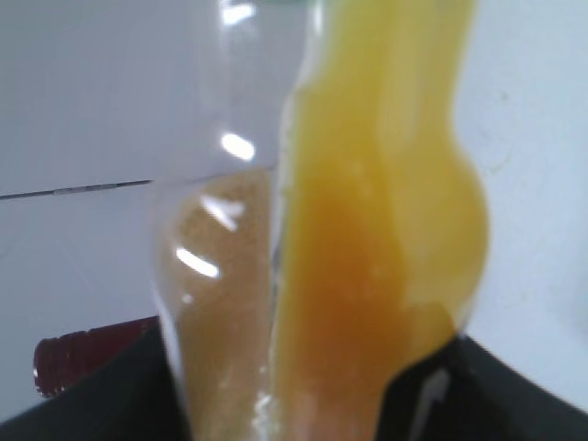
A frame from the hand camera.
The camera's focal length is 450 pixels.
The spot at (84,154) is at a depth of 34.3 cm.
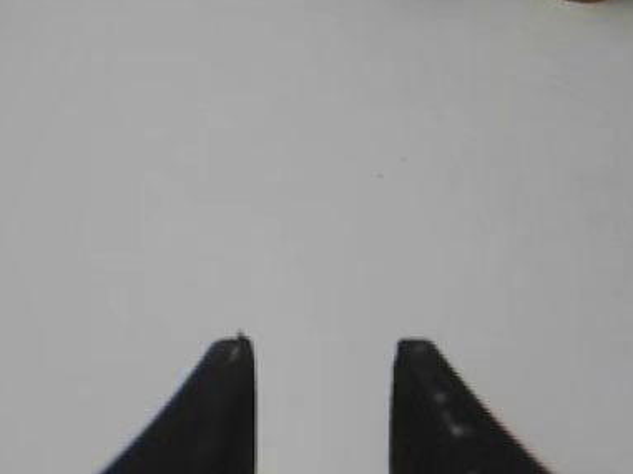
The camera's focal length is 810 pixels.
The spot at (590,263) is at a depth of 40.6 cm.
